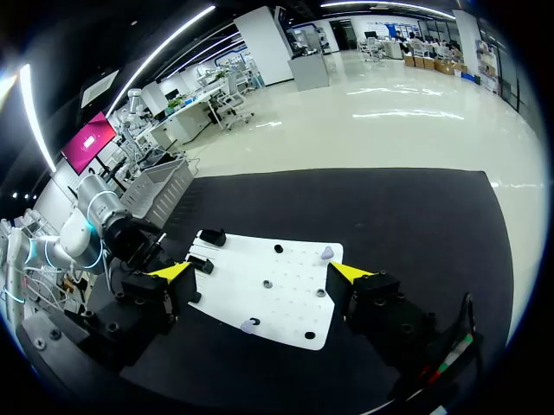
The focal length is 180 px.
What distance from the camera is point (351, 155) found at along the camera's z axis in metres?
1.520

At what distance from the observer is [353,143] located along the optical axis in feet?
5.319

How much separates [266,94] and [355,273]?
4.667 meters

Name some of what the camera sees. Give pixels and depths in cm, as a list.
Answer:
- flat white rectangular board [278,298]: 23.3 cm

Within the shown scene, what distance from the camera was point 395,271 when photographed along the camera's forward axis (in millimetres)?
194

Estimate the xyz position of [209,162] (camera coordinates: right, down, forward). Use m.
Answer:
(-0.802, -0.563, 2.468)

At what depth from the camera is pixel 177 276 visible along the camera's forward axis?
0.082 metres

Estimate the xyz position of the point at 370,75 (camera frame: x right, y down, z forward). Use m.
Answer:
(2.351, -2.856, 2.893)

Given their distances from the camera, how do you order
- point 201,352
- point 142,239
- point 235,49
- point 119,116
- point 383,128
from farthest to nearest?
point 235,49 → point 119,116 → point 383,128 → point 142,239 → point 201,352

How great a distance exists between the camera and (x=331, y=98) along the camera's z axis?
2.547 m

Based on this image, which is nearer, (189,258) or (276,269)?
(276,269)

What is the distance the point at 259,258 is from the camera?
0.290 meters

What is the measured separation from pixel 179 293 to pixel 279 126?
2.589 metres

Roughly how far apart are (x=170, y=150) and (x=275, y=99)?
266.4cm

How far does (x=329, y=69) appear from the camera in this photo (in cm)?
379.5

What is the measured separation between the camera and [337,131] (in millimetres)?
1846

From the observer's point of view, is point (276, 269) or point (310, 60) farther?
point (310, 60)

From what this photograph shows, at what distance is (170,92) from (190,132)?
2.742 meters
